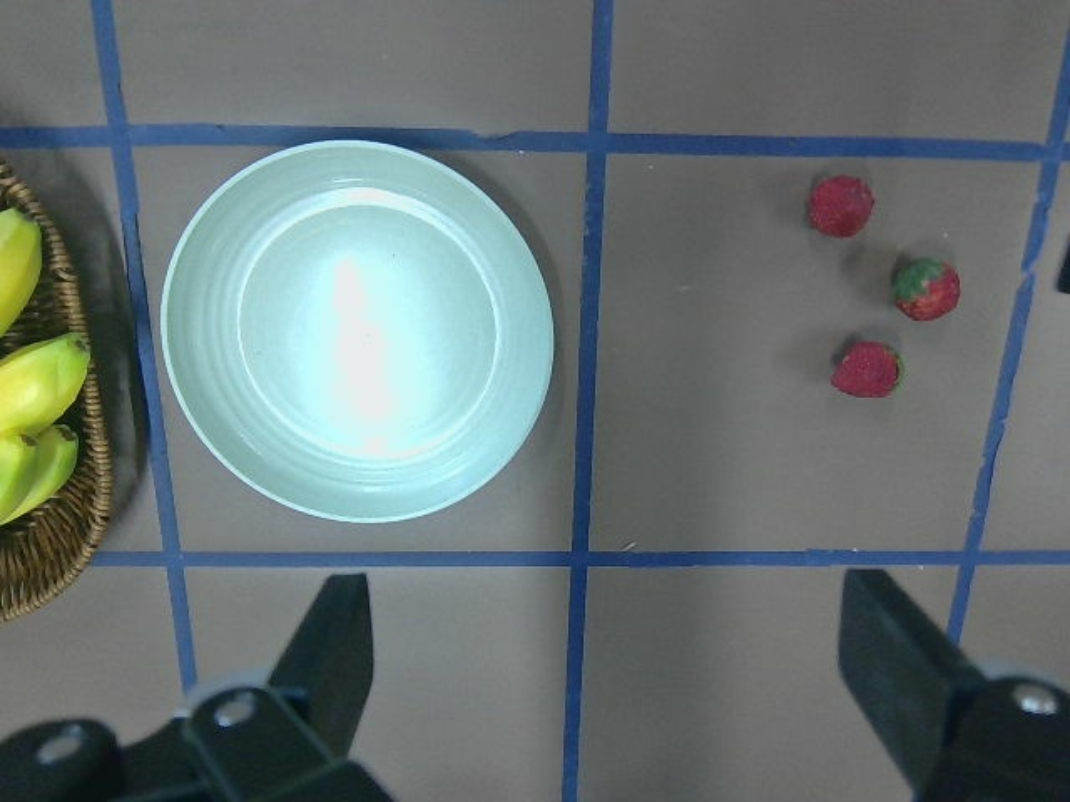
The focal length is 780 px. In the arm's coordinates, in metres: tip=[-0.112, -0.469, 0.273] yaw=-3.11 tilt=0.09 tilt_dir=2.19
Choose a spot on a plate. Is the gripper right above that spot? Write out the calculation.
Plate: at (358, 324)
Where the gripper would land: (554, 328)
Error right in the picture ≈ -0.103 m
Error up in the picture ≈ 0.006 m
Picture right, in the arm's axes = (cos(yaw), sin(yaw)) = (cos(-3.11), sin(-3.11)) = (-1.000, -0.032)
Picture up, in the arm's axes = (-sin(yaw), cos(yaw)) = (0.032, -1.000)
Move = error right * picture right + error up * picture up = -0.103 * (-1.000, -0.032) + 0.006 * (0.032, -1.000) = (0.103, -0.003) m
Target = tip + move = (-0.112, -0.469) + (0.103, -0.003) = (-0.009, -0.472) m
Length of the move = sqrt(0.103^2 + (-0.003)^2) = 0.103 m
Lined up (within 0.02 m)? 0.103 >= 0.02, so no
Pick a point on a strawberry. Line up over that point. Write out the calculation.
Strawberry: at (871, 366)
Where the gripper would land: (554, 328)
Error right in the picture ≈ 0.164 m
Error up in the picture ≈ -0.020 m
Picture right, in the arm's axes = (cos(yaw), sin(yaw)) = (cos(-3.11), sin(-3.11)) = (-1.000, -0.032)
Picture up, in the arm's axes = (-sin(yaw), cos(yaw)) = (0.032, -1.000)
Move = error right * picture right + error up * picture up = 0.164 * (-1.000, -0.032) + (-0.020) * (0.032, -1.000) = (-0.165, 0.015) m
Target = tip + move = (-0.112, -0.469) + (-0.165, 0.015) = (-0.277, -0.454) m
Length of the move = sqrt((-0.165)^2 + 0.015^2) = 0.166 m
Lined up before the move (within 0.02 m)? 0.166 >= 0.02, so no
